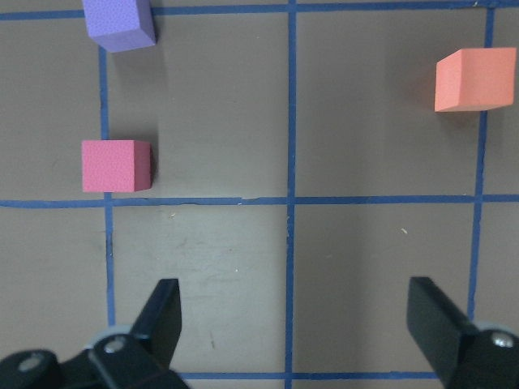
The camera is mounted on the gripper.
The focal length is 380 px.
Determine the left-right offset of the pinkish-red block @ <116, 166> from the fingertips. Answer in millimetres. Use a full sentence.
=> The lateral move that lines the hand up with the pinkish-red block @ <116, 166> is 191 mm left.
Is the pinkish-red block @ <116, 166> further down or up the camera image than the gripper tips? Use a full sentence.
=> The pinkish-red block @ <116, 166> is further up in the camera image.
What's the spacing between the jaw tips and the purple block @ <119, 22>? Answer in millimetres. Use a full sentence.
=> Distance from the claw tips to the purple block @ <119, 22> is estimated at 380 mm.
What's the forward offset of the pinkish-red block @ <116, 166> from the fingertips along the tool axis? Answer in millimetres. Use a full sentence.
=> To be level with the pinkish-red block @ <116, 166>, the gripper must still advance 282 mm.
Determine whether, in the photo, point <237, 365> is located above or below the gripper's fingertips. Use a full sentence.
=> Point <237, 365> appears below the gripper's fingertips in the photo.
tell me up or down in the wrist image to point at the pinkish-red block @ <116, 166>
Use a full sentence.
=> Pointing the TCP at the pinkish-red block @ <116, 166> means moving it in the image up.
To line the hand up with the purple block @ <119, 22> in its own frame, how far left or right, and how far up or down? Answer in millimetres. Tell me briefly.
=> Move 178 mm left and 169 mm up.
